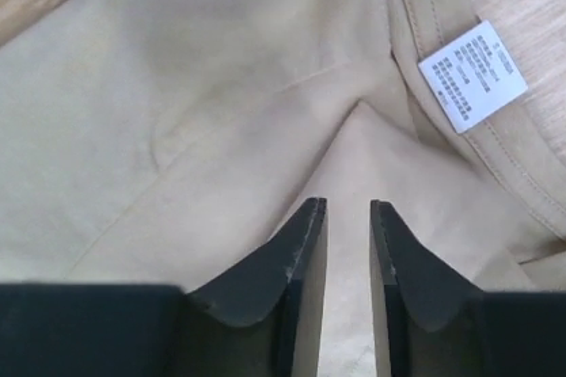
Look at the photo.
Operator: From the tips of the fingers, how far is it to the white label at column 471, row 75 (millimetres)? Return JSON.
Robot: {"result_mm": 80}
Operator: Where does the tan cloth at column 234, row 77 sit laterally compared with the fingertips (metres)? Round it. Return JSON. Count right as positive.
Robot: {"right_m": -0.04}
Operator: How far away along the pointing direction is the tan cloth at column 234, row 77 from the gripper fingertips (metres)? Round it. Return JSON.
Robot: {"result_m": 0.07}
